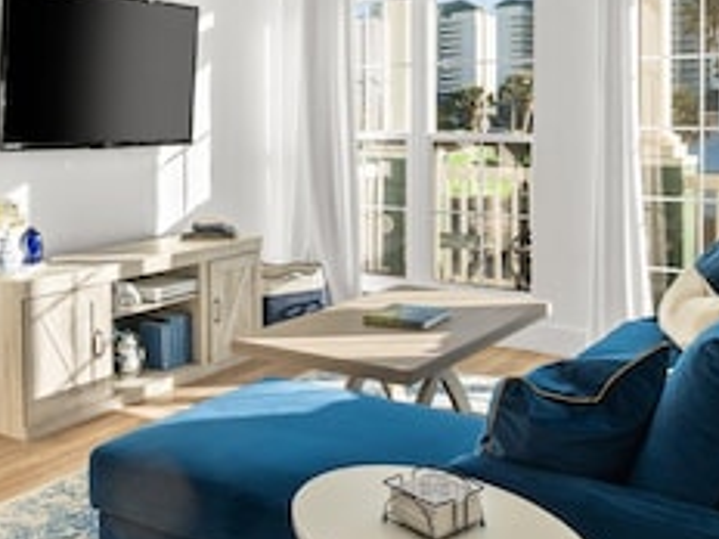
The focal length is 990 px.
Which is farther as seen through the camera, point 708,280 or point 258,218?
point 258,218

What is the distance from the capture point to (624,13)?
4.75m

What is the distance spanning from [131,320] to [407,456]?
2.65 m

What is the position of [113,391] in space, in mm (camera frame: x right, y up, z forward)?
(-1071, -512, 4333)

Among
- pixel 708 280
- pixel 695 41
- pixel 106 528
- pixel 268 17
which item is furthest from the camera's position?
pixel 268 17

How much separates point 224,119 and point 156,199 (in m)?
0.70

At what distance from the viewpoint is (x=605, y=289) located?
196 inches

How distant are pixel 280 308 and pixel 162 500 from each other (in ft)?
9.46

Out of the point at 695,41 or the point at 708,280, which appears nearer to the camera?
the point at 708,280

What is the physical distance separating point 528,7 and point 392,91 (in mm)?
974

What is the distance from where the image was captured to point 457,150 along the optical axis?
18.6ft

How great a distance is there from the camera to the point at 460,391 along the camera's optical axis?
3597mm

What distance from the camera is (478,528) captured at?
62.8 inches

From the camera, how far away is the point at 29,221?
4346mm

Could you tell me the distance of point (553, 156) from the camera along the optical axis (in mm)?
5180

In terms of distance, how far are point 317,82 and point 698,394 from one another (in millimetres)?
4190

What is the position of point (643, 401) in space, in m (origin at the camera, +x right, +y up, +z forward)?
(0.51, -0.23, 1.89)

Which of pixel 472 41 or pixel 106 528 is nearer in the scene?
pixel 106 528

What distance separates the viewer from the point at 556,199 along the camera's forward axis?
17.1 ft

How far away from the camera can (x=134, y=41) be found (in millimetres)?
4598

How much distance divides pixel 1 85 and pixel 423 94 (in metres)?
2.54

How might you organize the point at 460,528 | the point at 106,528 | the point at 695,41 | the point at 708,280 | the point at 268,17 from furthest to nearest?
the point at 268,17 > the point at 695,41 > the point at 708,280 > the point at 106,528 > the point at 460,528

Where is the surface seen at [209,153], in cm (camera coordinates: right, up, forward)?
(-84, 65, 542)
